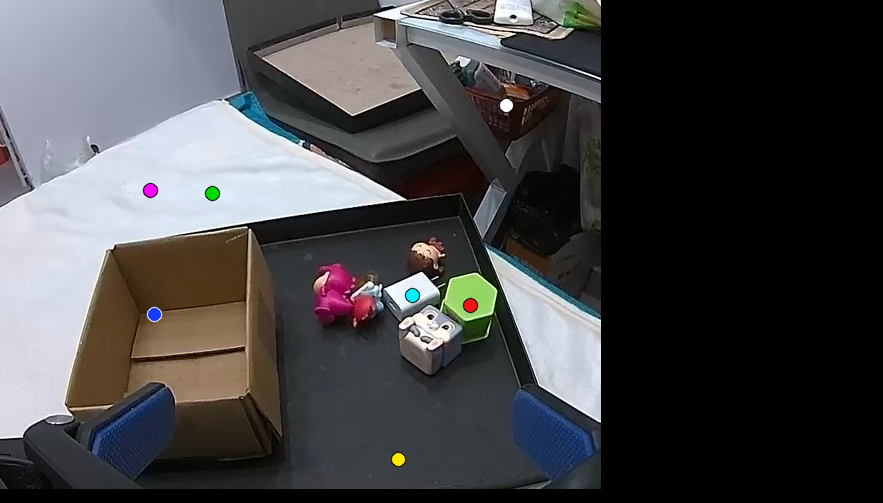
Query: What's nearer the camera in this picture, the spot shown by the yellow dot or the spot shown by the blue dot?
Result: the spot shown by the yellow dot
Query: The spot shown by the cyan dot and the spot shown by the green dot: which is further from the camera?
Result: the spot shown by the green dot
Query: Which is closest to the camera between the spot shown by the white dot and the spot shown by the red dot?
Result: the spot shown by the red dot
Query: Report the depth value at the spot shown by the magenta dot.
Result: 84.0 centimeters
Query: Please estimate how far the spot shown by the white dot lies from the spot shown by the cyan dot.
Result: 42.3 centimeters
